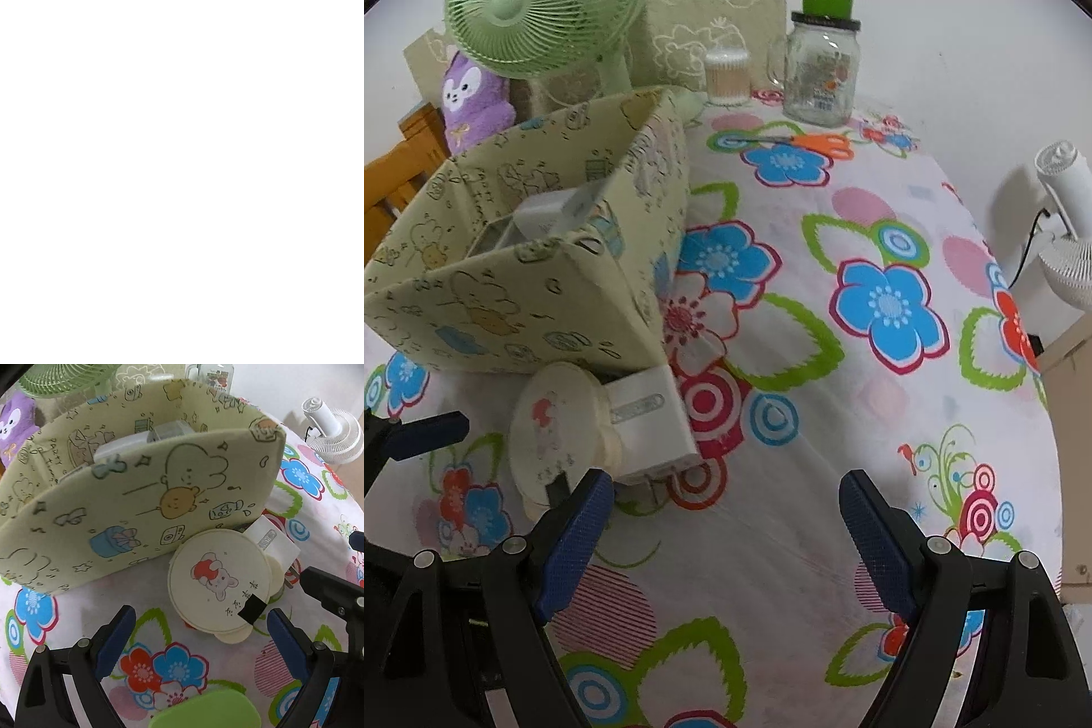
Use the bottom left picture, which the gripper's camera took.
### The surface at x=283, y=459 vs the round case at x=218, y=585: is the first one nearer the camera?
No

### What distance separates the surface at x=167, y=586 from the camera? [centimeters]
About 13 cm

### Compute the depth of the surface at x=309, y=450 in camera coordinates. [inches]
About 9 in

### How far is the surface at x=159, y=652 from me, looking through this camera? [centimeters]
About 11 cm

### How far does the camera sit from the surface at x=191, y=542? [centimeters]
About 12 cm

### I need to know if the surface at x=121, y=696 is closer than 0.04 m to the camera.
No

